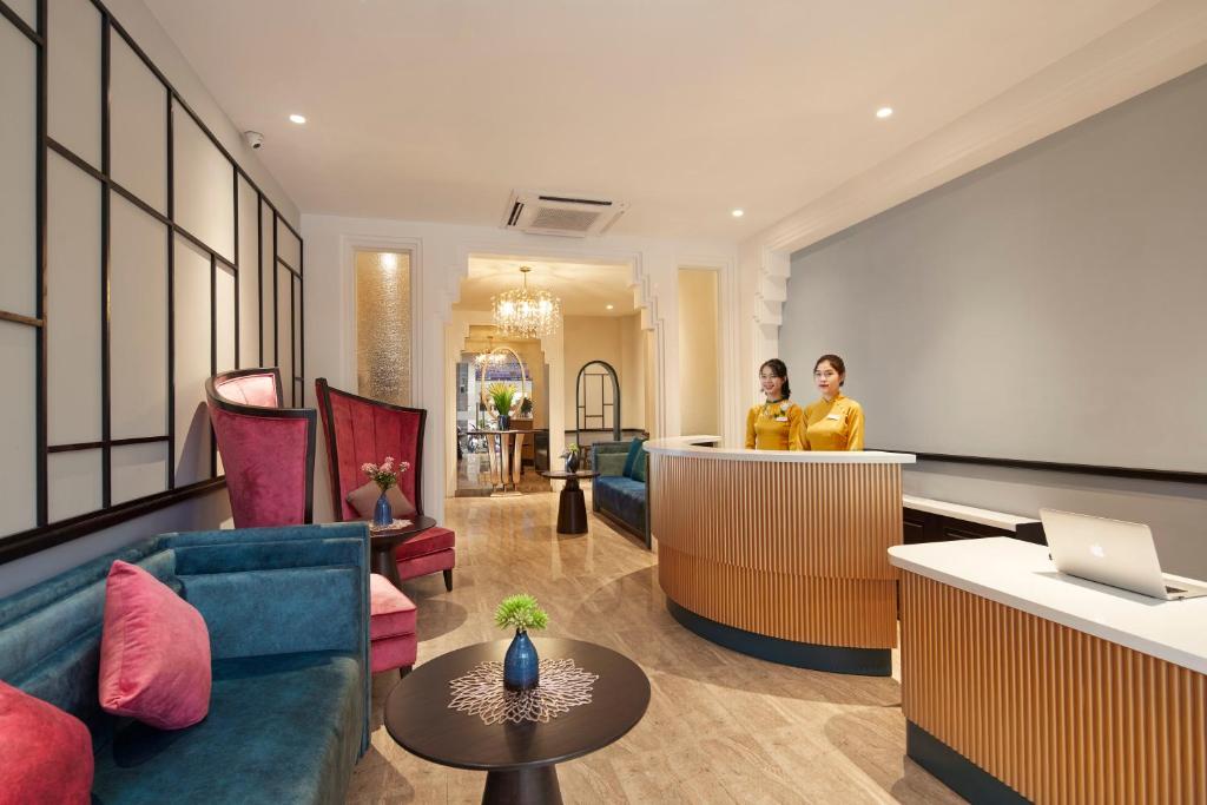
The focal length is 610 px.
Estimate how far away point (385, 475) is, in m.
3.664
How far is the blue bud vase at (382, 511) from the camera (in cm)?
350.2
